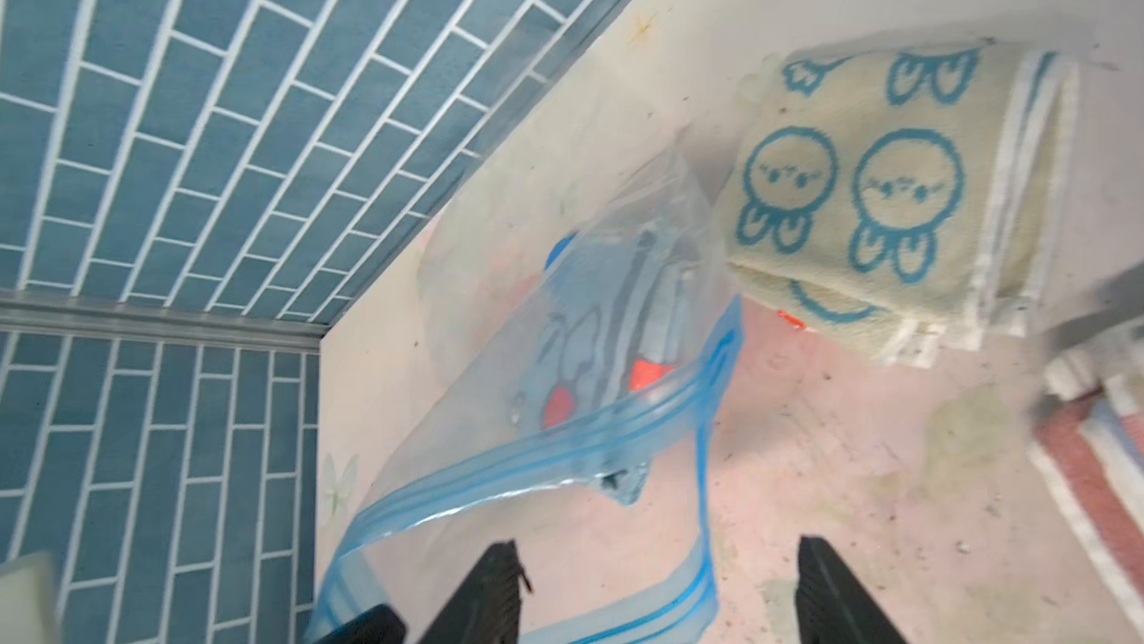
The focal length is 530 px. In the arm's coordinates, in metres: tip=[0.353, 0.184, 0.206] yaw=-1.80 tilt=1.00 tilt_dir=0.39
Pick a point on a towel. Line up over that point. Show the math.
Towel: pixel (894, 192)
Where the gripper would land: (946, 485)
Offset right in the image ≈ 0.002 m
Offset up in the image ≈ 0.122 m
Image right, in the arm's axes = (cos(yaw), sin(yaw)) = (cos(-1.80), sin(-1.80)) = (-0.227, -0.974)
Image up, in the arm's axes = (-sin(yaw), cos(yaw)) = (0.974, -0.227)
Move = offset right * image right + offset up * image up = 0.002 * (-0.227, -0.974) + 0.122 * (0.974, -0.227) = (0.118, -0.030) m
New position = tip + move = (0.353, 0.184) + (0.118, -0.030) = (0.471, 0.154) m
Distance to move = sqrt(0.118^2 + (-0.030)^2) = 0.122 m
Lined up before moving (within 0.02 m)? 0.122 >= 0.02, so no
